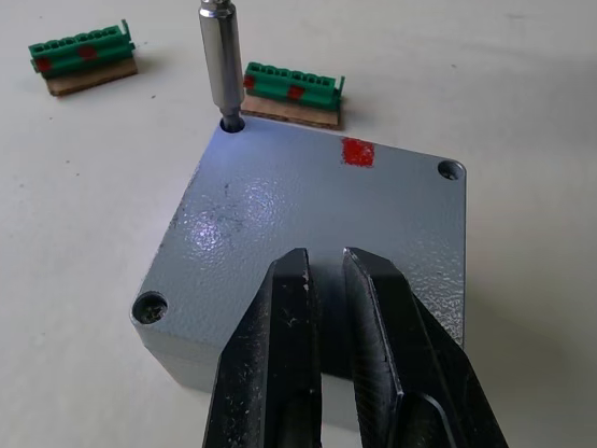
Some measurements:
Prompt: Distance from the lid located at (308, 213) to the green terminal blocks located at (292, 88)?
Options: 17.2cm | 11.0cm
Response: 11.0cm

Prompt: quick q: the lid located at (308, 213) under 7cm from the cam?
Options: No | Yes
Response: No

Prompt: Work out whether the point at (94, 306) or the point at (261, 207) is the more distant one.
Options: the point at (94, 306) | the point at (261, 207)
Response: the point at (94, 306)

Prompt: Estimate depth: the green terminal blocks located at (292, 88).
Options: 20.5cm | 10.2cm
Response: 20.5cm

